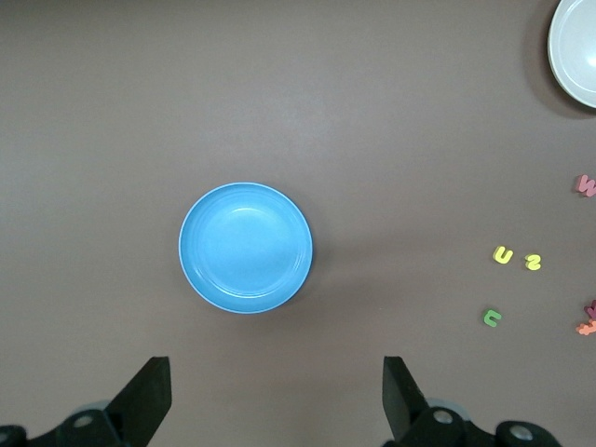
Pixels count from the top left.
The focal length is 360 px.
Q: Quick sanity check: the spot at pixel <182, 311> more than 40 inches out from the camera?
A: No
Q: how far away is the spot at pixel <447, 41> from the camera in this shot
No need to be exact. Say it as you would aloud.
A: Twenty inches
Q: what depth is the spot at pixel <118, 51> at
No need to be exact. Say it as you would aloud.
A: Twenty inches
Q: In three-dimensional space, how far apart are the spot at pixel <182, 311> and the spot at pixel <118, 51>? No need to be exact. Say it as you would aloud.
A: Sixteen inches
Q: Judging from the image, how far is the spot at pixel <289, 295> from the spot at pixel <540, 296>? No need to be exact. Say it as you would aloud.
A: Sixteen inches
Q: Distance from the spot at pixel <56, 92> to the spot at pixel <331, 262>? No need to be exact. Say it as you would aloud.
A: Nineteen inches
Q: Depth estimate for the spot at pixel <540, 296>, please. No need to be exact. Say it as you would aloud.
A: Twenty-two inches
